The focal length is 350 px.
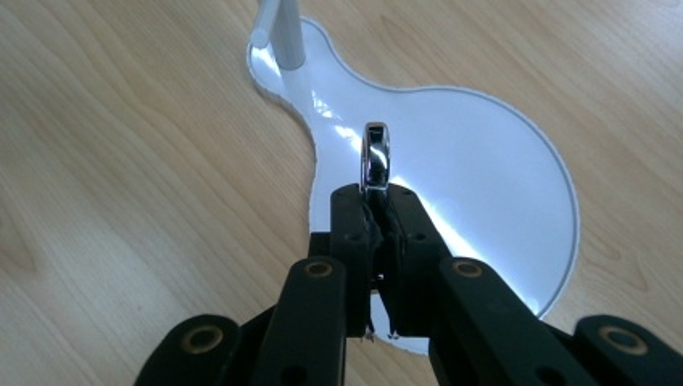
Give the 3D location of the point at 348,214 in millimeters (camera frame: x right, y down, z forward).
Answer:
(2, 6, 93)

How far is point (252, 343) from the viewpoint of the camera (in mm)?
62

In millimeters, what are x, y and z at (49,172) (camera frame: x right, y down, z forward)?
(-198, -13, 236)

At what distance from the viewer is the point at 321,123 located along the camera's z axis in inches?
8.98

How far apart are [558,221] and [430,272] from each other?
0.605ft

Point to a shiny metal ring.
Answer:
(374, 156)

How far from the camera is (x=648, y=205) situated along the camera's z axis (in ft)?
0.763

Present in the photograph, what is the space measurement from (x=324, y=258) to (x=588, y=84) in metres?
0.261

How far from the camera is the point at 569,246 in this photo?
217 millimetres

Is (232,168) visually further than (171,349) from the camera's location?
Yes

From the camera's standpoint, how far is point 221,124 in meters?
0.240

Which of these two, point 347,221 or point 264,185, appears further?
point 264,185

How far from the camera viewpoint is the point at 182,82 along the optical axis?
0.803ft

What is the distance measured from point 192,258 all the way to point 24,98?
0.544 feet

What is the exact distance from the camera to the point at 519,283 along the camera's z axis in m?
0.213

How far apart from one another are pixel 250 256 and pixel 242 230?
0.058ft

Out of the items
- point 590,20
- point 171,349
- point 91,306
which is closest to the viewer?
point 171,349

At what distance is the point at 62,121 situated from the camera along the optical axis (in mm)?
241
